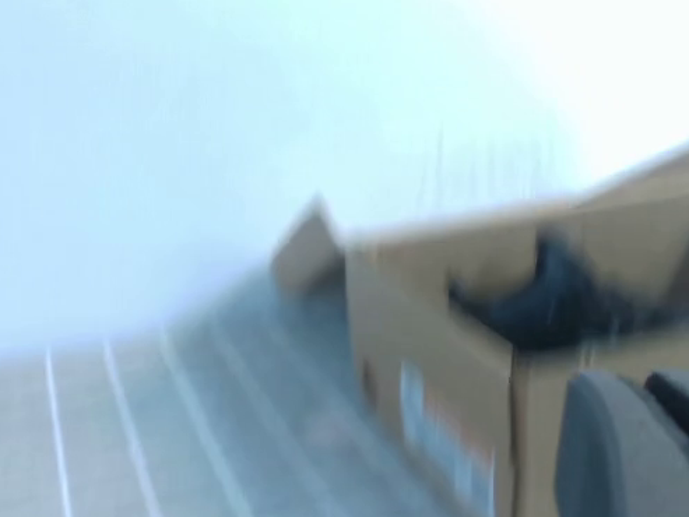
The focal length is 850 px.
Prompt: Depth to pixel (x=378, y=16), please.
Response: Around 69.9 cm.

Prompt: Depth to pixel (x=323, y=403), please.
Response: Around 60.9 cm.

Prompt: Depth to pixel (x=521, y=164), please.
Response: Around 80.5 cm.

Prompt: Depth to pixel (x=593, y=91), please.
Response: Around 80.4 cm.

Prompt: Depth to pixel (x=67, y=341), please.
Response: Around 70.6 cm.

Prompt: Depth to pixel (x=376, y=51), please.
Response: Around 71.0 cm.

